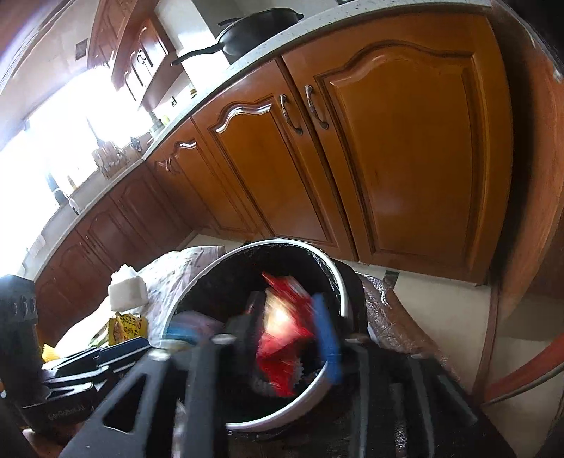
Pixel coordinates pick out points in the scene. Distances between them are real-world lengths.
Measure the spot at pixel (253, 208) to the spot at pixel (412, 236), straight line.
598 mm
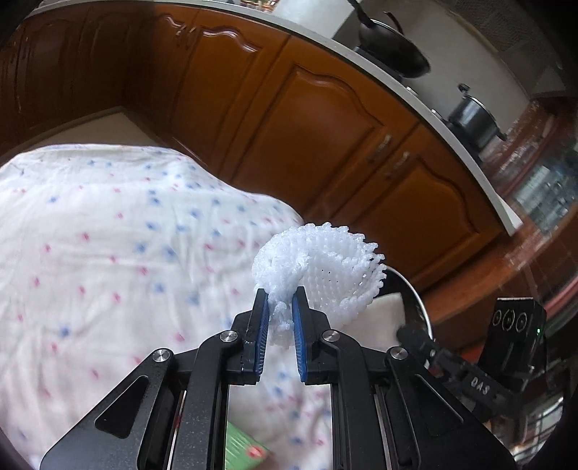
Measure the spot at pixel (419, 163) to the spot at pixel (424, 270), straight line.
377 mm
